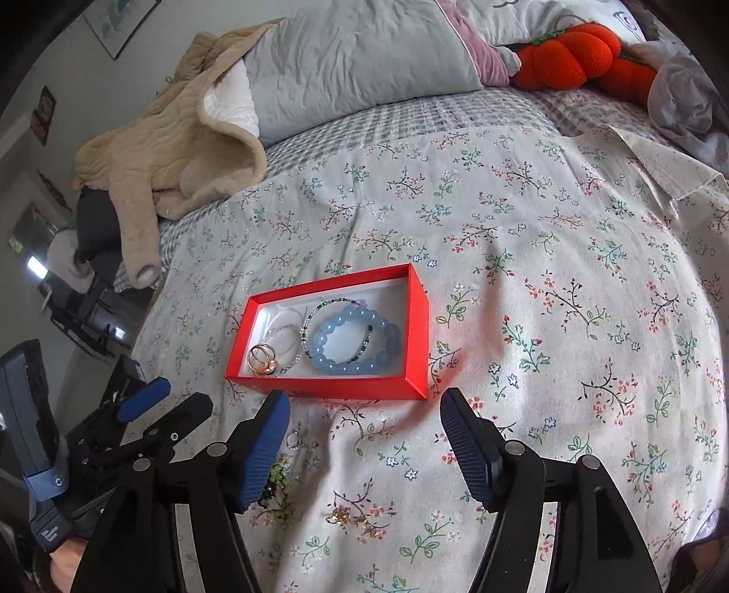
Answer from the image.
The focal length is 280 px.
**Question:** If you measured straight from point (414, 137) to point (217, 192) with a ruler, what would you get in inches? Round it.
**Answer:** 17 inches.

**Question:** Check: point (273, 335) nearer than 4.8 inches to camera? Return a boolean.
**Answer:** False

**Question:** What's the depth to point (173, 346) in inches? Round it.
**Answer:** 16 inches.

**Question:** Point (173, 346) and point (175, 227): distance in inches? Round it.
**Answer:** 21 inches.

**Question:** How far back from the lens is point (217, 192) in inches? Round it.
**Answer:** 20 inches.

